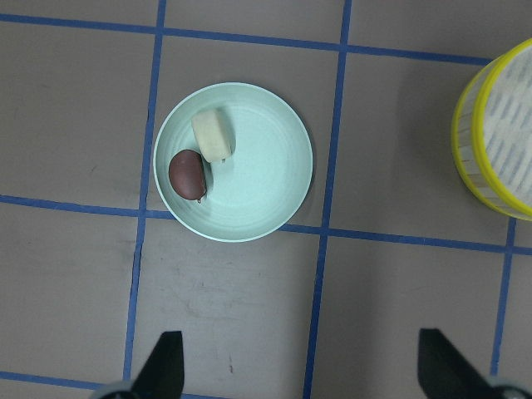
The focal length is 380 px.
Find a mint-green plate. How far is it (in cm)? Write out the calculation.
Location: (258, 189)
Edges: (233, 82), (233, 241)
Apparent size = 241 - 82 = 159 px
Actual size: about 20.0 cm
Distance = focal length * actual size / apparent size = 380 * 20.0 / 159 = 47.8 cm
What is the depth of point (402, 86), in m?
0.499
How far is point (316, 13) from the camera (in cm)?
50.0
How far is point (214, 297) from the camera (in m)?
0.511
